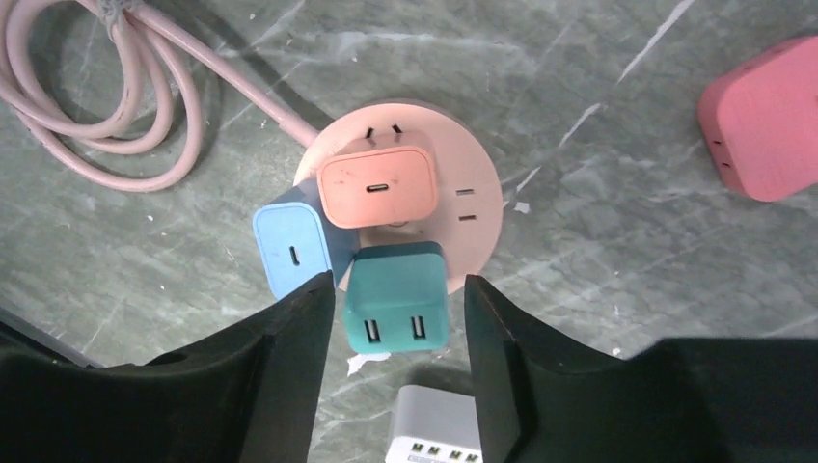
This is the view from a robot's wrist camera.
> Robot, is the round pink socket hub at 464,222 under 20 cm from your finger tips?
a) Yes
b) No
a)
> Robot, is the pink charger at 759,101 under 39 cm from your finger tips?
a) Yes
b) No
a)
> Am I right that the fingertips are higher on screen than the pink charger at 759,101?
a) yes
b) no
b)
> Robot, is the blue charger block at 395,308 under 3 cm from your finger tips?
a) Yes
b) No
a)
